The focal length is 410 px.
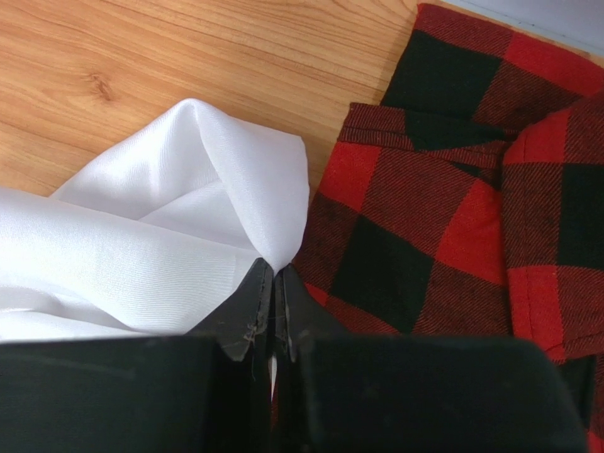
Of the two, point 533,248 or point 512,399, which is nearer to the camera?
point 512,399

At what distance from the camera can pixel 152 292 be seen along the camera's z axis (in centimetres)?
16.0

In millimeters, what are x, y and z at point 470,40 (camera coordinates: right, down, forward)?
(72, -79, 176)

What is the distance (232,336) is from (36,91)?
0.559ft

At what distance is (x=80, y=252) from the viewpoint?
0.160 meters

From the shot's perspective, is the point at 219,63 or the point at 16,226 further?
the point at 219,63

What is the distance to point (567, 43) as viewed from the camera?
196mm

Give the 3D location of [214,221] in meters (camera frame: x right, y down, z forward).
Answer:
(-0.037, -0.002, 0.168)

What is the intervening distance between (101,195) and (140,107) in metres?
0.045

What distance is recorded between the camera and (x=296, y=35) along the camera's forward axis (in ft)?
0.616

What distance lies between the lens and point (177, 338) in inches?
1.33

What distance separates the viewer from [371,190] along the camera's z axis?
0.550 ft

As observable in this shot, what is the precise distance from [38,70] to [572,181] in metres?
0.228

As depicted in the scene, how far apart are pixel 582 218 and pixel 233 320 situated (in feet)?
0.442

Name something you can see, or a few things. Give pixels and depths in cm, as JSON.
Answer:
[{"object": "checked shirt", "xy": [447, 208], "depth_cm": 16.6}]

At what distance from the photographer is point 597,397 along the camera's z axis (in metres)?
0.168

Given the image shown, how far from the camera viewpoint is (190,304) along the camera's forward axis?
160mm

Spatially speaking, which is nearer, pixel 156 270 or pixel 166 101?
pixel 156 270
